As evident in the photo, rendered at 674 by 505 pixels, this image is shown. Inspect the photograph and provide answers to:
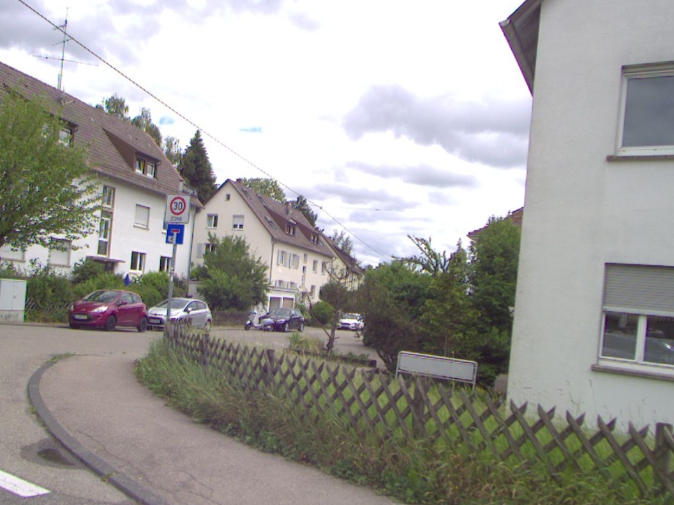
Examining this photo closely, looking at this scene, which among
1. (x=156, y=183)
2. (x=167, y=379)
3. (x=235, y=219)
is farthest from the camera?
(x=235, y=219)

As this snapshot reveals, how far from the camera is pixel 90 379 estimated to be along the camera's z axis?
8.71m

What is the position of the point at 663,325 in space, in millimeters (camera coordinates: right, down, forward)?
(5850, 1301, 12147)

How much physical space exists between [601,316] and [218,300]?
3148cm

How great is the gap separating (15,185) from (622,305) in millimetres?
18118

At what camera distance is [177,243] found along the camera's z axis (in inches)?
509

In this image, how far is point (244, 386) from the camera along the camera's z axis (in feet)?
22.1

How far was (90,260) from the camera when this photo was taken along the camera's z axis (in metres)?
33.1

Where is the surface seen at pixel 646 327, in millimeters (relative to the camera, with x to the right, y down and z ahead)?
(4538, 1088, 9917)

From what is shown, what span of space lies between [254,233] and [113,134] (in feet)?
70.2

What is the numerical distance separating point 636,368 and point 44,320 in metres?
18.9

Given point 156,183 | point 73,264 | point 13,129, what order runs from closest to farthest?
point 13,129 < point 73,264 < point 156,183

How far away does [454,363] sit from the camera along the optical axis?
16.3 m

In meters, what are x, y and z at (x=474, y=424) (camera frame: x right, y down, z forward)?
(1.10, 1.35, 5.22)

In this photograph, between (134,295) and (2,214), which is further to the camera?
(134,295)

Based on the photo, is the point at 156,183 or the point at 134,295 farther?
the point at 156,183

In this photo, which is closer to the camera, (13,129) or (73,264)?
(13,129)

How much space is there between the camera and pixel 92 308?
20784 millimetres

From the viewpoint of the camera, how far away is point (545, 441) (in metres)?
5.62

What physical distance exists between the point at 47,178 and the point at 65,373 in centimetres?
1340

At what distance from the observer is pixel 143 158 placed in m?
38.4

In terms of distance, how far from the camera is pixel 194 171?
7101 centimetres

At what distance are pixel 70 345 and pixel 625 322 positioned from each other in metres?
11.9
